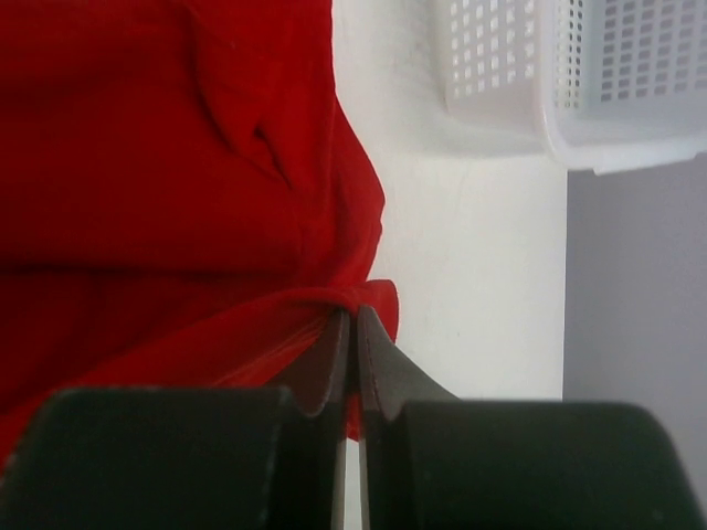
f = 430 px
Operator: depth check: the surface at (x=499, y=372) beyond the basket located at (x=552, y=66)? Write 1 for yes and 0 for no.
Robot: 1
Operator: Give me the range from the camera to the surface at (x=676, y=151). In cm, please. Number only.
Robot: 31.3
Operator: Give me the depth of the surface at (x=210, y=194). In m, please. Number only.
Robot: 0.207
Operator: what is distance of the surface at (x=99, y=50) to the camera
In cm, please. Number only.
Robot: 17.9
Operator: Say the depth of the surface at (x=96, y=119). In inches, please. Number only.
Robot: 7.2
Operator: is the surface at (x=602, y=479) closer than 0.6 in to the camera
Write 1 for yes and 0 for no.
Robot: 0
